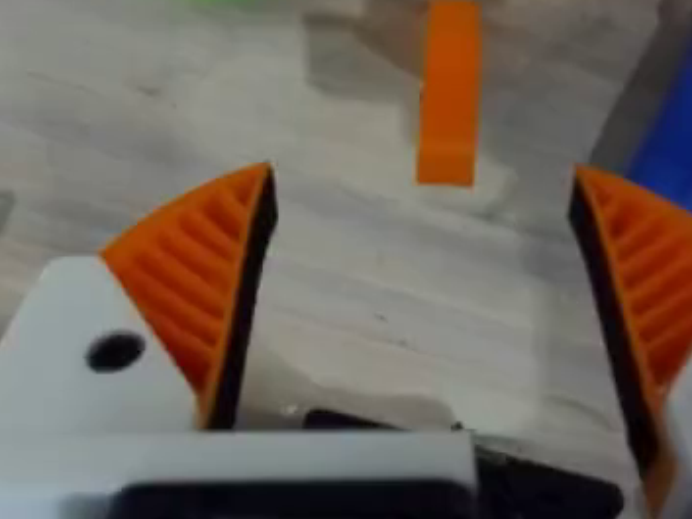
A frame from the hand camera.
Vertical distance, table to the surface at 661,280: 220mm
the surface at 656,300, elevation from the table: 222mm
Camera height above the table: 300mm
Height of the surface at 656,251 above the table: 214mm
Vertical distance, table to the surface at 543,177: 0mm
